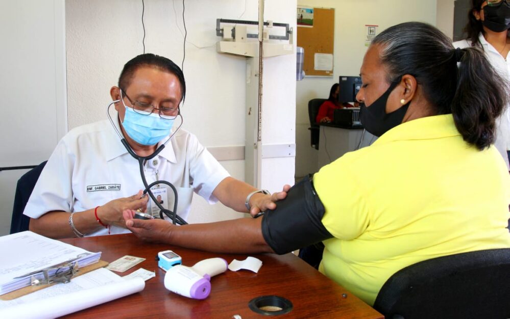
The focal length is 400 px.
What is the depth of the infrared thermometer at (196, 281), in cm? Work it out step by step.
Edges: (163, 282), (227, 268)
Physical size ≈ 12.4 cm
Size in pixels = √((227 − 163)² + (282 − 268)²) = 66 px
Depth = focal length × physical size ÷ size in pixels = 400 × 12.4 ÷ 66 = 75.2 cm
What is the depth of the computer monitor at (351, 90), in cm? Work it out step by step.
Edges: (350, 76), (350, 102)
Physical size ≈ 30.5 cm
Size in pixels = 102 − 76 = 26 px
Depth = focal length × physical size ÷ size in pixels = 400 × 30.5 ÷ 26 = 469.2 cm
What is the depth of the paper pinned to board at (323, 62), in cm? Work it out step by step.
Edges: (314, 62), (333, 62)
Physical size ≈ 27.0 cm
Size in pixels = 333 − 314 = 19 px
Depth = focal length × physical size ÷ size in pixels = 400 × 27.0 ÷ 19 = 568.4 cm
